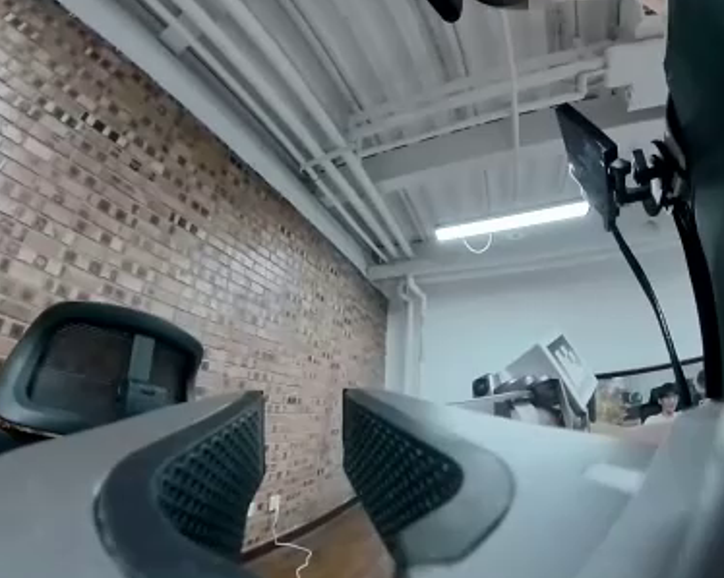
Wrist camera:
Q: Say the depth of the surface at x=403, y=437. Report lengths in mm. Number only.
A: 93
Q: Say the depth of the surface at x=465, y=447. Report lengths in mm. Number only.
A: 79
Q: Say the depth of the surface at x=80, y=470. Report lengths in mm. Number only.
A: 41
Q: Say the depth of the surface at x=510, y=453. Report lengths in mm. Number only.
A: 73
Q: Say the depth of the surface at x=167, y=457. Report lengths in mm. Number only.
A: 60
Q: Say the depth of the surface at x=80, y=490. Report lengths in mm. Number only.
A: 36
